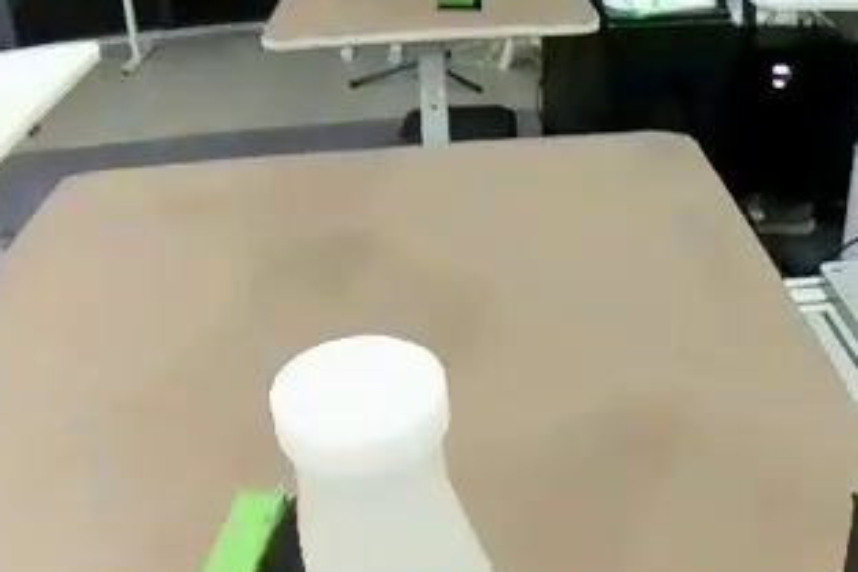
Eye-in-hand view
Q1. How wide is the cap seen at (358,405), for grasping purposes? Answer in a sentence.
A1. The width across the cap seen at (358,405) works out to 5.0 cm.

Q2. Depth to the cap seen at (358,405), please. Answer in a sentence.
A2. By my estimate, the cap seen at (358,405) is 27.3 cm from the camera.

